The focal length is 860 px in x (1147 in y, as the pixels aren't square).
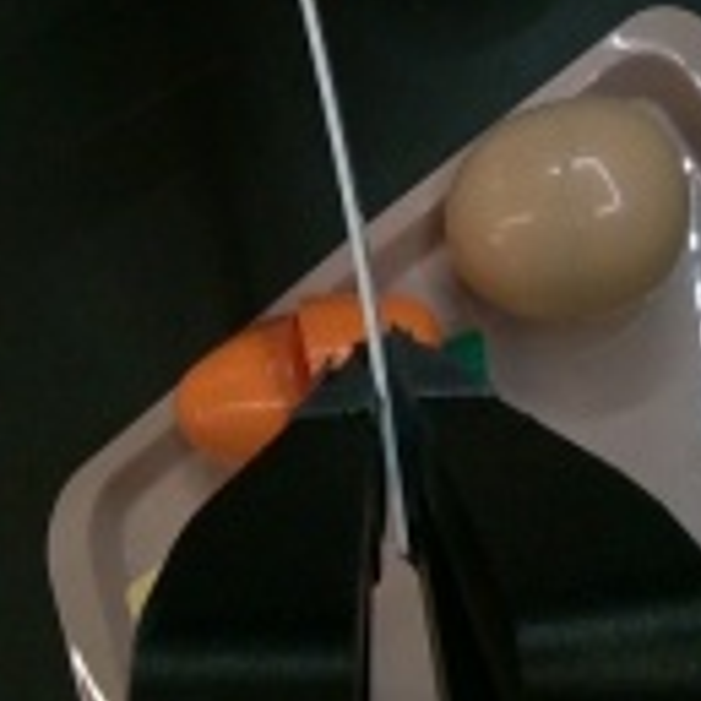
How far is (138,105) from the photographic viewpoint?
0.842ft

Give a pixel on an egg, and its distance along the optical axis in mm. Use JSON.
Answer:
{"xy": [567, 214], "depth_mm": 194}

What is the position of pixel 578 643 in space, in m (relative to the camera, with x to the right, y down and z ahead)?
(0.019, 0.018, 0.073)

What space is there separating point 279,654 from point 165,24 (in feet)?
0.702

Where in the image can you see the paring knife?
(328, 95)

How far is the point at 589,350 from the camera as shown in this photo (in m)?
0.223

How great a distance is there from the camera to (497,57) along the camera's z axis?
0.235 meters

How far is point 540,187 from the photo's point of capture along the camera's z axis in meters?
0.195

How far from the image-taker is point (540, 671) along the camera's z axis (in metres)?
0.072

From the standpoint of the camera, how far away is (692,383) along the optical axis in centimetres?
21.9

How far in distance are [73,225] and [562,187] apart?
14.6 cm

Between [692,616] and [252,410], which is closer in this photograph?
[692,616]

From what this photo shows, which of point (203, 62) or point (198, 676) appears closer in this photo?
point (198, 676)

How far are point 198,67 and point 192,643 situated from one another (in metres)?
0.201

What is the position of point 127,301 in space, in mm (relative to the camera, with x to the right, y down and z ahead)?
(-65, -11, 249)

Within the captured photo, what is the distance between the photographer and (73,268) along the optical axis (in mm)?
255

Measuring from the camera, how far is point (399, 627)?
224 mm
